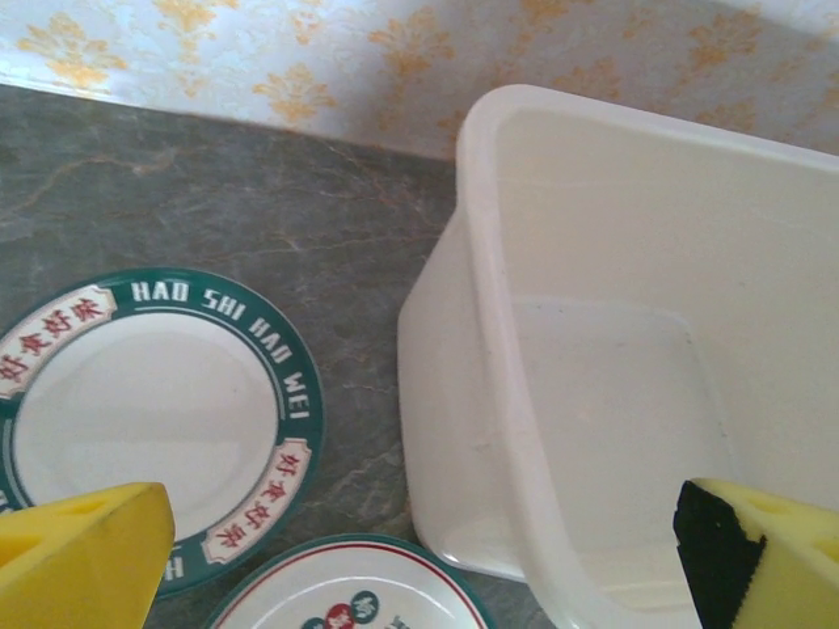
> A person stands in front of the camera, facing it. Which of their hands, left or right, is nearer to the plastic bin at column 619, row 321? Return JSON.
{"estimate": "left"}
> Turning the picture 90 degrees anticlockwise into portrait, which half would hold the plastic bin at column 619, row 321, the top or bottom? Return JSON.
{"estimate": "top"}
